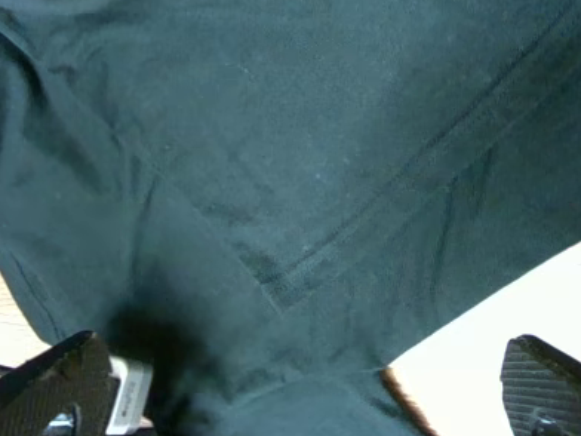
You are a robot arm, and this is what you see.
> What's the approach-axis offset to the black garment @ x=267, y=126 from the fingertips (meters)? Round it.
Around 0.18 m
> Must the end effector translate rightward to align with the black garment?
No
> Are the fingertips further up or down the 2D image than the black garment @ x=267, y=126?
Down
